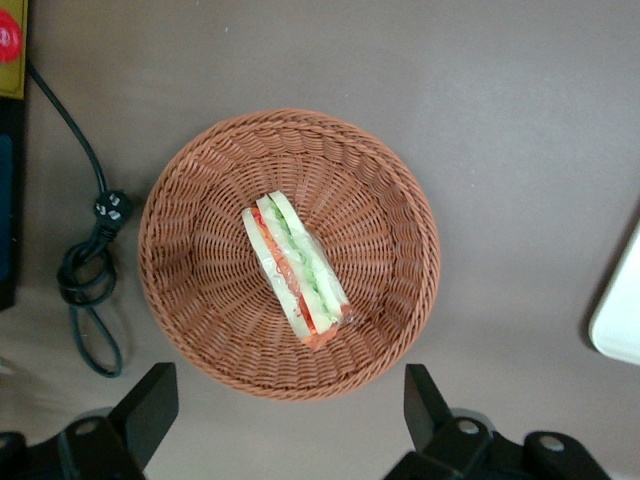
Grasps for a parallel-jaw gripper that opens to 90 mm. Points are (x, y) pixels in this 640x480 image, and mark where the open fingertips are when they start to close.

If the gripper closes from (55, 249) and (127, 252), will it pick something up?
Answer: Yes

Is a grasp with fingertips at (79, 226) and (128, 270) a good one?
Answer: Yes

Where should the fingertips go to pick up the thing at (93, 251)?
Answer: [[70, 234], [121, 253]]

